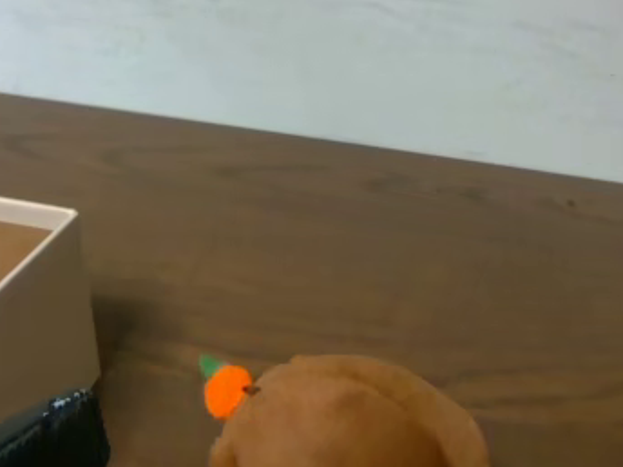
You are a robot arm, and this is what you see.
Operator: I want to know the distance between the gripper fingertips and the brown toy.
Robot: 11.1 cm
